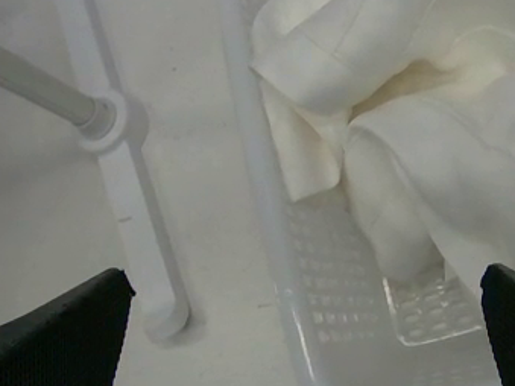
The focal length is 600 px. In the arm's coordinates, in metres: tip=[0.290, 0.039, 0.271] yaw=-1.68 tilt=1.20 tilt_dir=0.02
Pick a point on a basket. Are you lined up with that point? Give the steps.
Basket: at (375, 367)
Where the gripper would land, going straight down: (434, 333)
Error right in the picture ~ -0.028 m
Error up in the picture ~ -0.021 m
Picture right, in the arm's axes = (cos(yaw), sin(yaw)) = (cos(-1.68), sin(-1.68)) = (-0.109, -0.994)
Picture up, in the arm's axes = (-sin(yaw), cos(yaw)) = (0.994, -0.109)
Move = error right * picture right + error up * picture up = -0.028 * (-0.109, -0.994) + (-0.021) * (0.994, -0.109) = (-0.018, 0.030) m
Goal = tip + move = (0.290, 0.039) + (-0.018, 0.030) = (0.272, 0.069) m
Distance to move = sqrt((-0.018)**2 + 0.030**2) = 0.035 m
Lined up (within 0.02 m)? 0.035 >= 0.02, so no
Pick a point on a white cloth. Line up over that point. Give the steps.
White cloth: at (456, 61)
Where the gripper would land, going straight down: (434, 333)
Error right in the picture ~ 0.031 m
Error up in the picture ~ 0.143 m
Picture right, in the arm's axes = (cos(yaw), sin(yaw)) = (cos(-1.68), sin(-1.68)) = (-0.109, -0.994)
Picture up, in the arm's axes = (-sin(yaw), cos(yaw)) = (0.994, -0.109)
Move = error right * picture right + error up * picture up = 0.031 * (-0.109, -0.994) + 0.143 * (0.994, -0.109) = (0.139, -0.046) m
Goal = tip + move = (0.290, 0.039) + (0.139, -0.046) = (0.429, -0.007) m
Distance to move = sqrt(0.139**2 + (-0.046)**2) = 0.146 m
Already lined up (within 0.02 m)? 0.146 >= 0.02, so no
